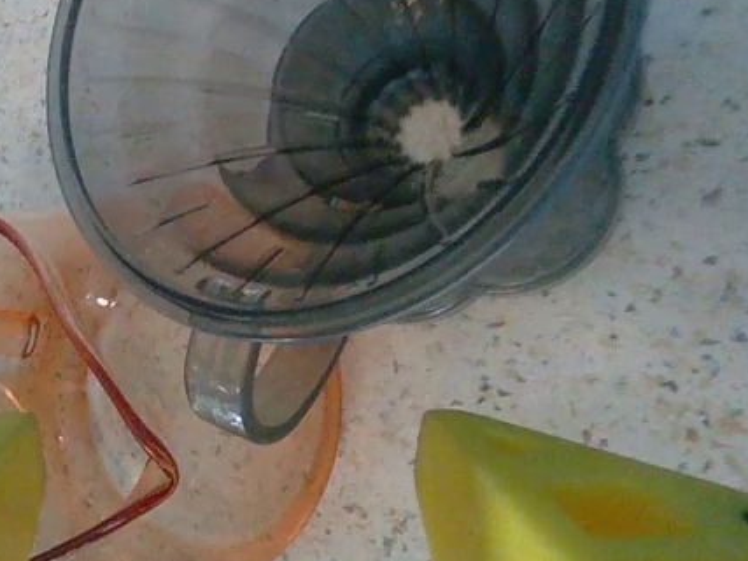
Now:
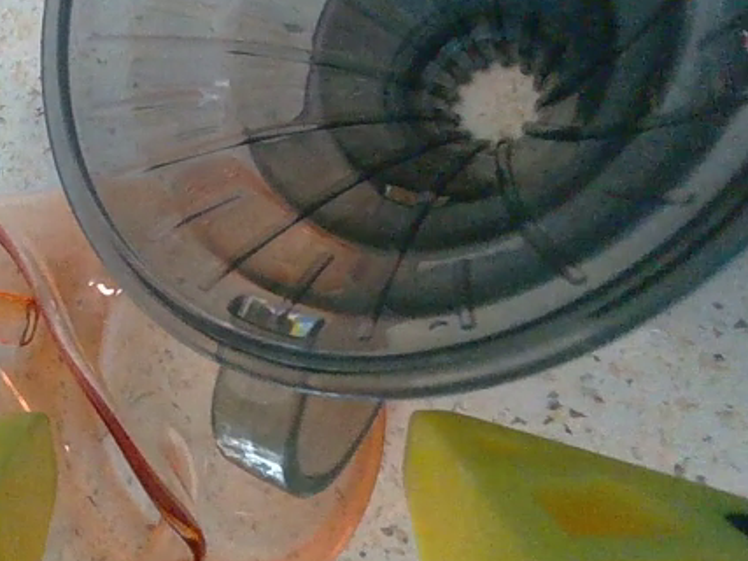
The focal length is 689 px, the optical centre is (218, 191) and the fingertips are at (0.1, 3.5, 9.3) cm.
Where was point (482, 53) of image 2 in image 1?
[417, 90]
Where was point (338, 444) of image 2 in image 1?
[293, 395]
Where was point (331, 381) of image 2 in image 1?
[277, 330]
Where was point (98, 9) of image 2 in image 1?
[93, 57]
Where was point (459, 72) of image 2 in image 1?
[399, 107]
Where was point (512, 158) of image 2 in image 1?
[438, 174]
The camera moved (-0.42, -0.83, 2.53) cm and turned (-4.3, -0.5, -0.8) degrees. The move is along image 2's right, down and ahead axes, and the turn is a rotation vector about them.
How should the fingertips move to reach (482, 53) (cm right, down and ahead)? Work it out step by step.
Match in image 1: (417, 90)
Lens distortion: small
Without the rotation = (417, 90) rotated by (4.3, 0.5, 0.8) degrees = (428, 39)
Parallax in x = 428 − 482 = -54 px
Pixels from centre = 428 − 218 = 210 px
Depth = (focal length × move right − pixels from centre × move ahead) ÷ parallax = (689 × (-0.42) − 210 × 2.53) ÷ (-54) = (-289.38 − 531.3) ÷ (-54) = -820.68 ÷ (-54) = 15.2 cm
Right of the camera = (x − centre x) × depth ÷ focal length = (482 − 218) × 15.2 ÷ 689 = 5.8 cm
Down from the camera = (y − centre y) × depth ÷ focal length = (53 − 191) × 15.2 ÷ 689 = -3.0 cm
From the fingertips = (right, down, depth) − fingertips = (5.8, -3.0, 15.2) − (0.1, 3.5, 9.3) = (5.7, -6.5, 5.9) cm
Would the fingertips close on that exact spot? no
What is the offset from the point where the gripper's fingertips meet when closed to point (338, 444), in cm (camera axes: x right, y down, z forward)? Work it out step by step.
Match in image 1: (293, 395)
Lens distortion: small
Without the rotation = (293, 395) rotated by (4.3, 0.5, 0.8) degrees = (295, 341)
Parallax in y = 341 − 444 = -103 px
Pixels from centre = 341 − 191 = 150 px
Depth = (focal length × move down − pixels from centre × move ahead) ÷ parallax = (689 × (-0.83) − 150 × 2.53) ÷ (-103) = (-571.87 − 379.5) ÷ (-103) = -951.37 ÷ (-103) = 9.2 cm
Right of the camera = (x − centre x) × depth ÷ focal length = (338 − 218) × 9.2 ÷ 689 = 1.6 cm
Down from the camera = (y − centre y) × depth ÷ focal length = (444 − 191) × 9.2 ÷ 689 = 3.4 cm
From the fingertips = (right, down, depth) − fingertips = (1.6, 3.4, 9.2) − (0.1, 3.5, 9.3) = (1.5, -0.1, -0.1) cm
Would the fingertips close on that exact spot? yes
